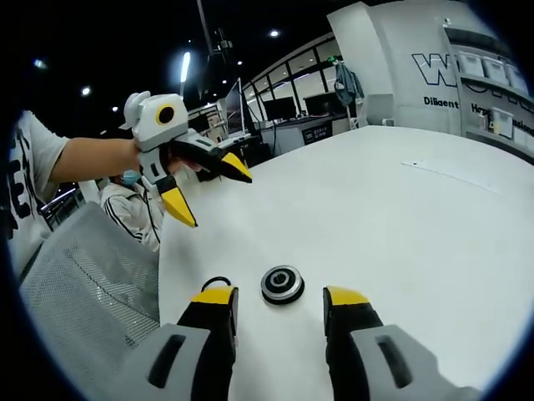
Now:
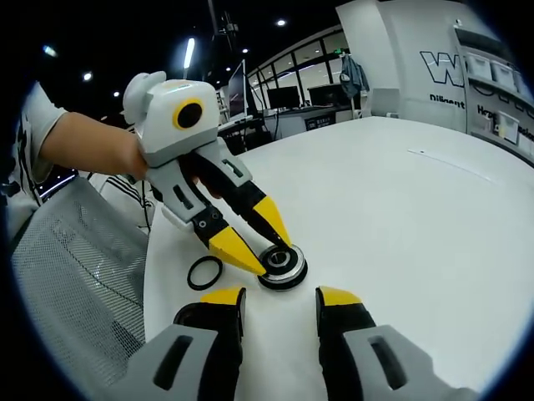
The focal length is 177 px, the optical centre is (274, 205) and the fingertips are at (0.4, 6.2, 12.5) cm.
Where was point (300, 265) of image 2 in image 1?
[298, 283]
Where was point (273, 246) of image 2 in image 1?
[274, 268]
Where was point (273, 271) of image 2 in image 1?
[274, 290]
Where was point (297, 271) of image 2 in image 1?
[295, 288]
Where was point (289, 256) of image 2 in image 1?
[288, 277]
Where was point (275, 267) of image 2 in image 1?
[277, 287]
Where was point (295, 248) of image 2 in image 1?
[293, 269]
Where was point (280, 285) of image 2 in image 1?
[281, 301]
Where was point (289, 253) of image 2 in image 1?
[288, 274]
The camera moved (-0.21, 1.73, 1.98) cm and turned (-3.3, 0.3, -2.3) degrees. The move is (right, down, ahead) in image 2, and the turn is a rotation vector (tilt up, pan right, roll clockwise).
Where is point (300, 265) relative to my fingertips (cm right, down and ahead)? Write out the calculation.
Same point in image 1: (298, 283)
Lens distortion: small
With the camera's turn undone = (298, 283) rotated by (3.3, -0.3, 2.3) degrees = (294, 272)
Parallax in y = 272 - 265 = 7 px, too small to triangulate
Depth: about 13.5 cm
Right of the camera: about 2.1 cm
Down from the camera: about 4.8 cm
From the fingertips = (right, down, depth) - fingertips = (2.1, 4.8, 13.5) - (0.4, 6.2, 12.5) = (1.7, -1.4, 1.0) cm
Is that point where the fingertips would close? maybe
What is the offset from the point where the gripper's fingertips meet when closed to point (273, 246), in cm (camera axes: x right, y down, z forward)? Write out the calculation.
Same point in image 1: (274, 268)
Lens distortion: too large to triangulate
Depth: about 15.5 cm
Right of the camera = (x - centre x) * depth / focal length = (273 - 274) * 15.5 / 177 = -0.1 cm
Down from the camera = (y - centre y) * depth / focal length = (246 - 205) * 15.5 / 177 = 3.6 cm
From the fingertips = (right, down, depth) - fingertips = (-0.1, 3.6, 15.5) - (0.4, 6.2, 12.5) = (-0.5, -2.6, 3.0) cm
Is that point where the fingertips would close? no
